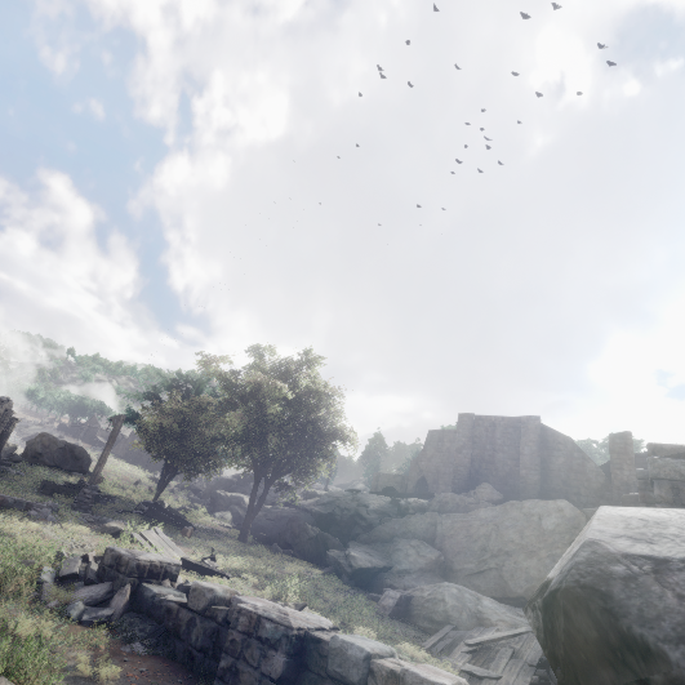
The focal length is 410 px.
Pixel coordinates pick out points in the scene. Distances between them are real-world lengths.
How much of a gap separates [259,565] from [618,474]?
23.2 m

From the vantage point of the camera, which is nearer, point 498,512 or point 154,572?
point 154,572

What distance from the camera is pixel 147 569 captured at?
8.90 metres

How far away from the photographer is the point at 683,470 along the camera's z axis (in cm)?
812

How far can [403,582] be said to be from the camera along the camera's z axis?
22651 mm

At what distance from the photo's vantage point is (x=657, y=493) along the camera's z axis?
814 cm

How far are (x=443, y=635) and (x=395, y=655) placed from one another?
422 inches

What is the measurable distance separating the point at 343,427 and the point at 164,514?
41.8 ft

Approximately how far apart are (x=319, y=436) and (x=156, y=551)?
1731cm

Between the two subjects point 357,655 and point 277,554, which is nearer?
point 357,655

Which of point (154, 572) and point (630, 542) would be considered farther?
point (154, 572)

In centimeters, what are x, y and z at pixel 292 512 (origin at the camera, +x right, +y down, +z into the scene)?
(-419, 1407, 3321)

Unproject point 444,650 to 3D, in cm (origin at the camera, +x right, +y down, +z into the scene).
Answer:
(331, 1023, 1359)

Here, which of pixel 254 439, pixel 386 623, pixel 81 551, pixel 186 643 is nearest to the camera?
pixel 186 643

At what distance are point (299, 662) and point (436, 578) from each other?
20137mm

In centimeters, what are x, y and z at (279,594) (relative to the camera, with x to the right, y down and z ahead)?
(-229, 905, 1447)

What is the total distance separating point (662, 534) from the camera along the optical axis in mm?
1056

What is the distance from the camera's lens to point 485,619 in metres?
16.5

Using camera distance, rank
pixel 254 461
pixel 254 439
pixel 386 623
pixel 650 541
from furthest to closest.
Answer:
1. pixel 254 461
2. pixel 254 439
3. pixel 386 623
4. pixel 650 541

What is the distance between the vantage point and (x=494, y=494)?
27.8 meters

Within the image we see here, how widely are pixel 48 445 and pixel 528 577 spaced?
38.9 metres

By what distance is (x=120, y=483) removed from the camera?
38.7 meters

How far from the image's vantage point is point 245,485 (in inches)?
1958
